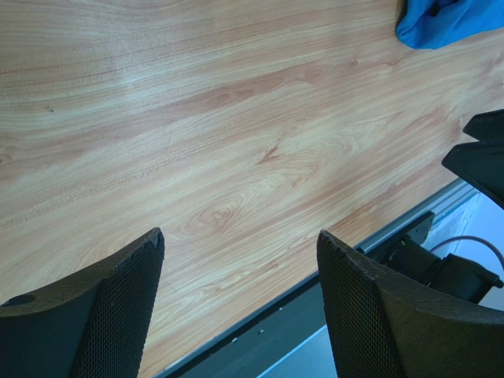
The sideways correction needed to align the end effector with the blue cloth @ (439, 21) is 171 mm to the right.
The camera is separated from the blue cloth by 292 mm.
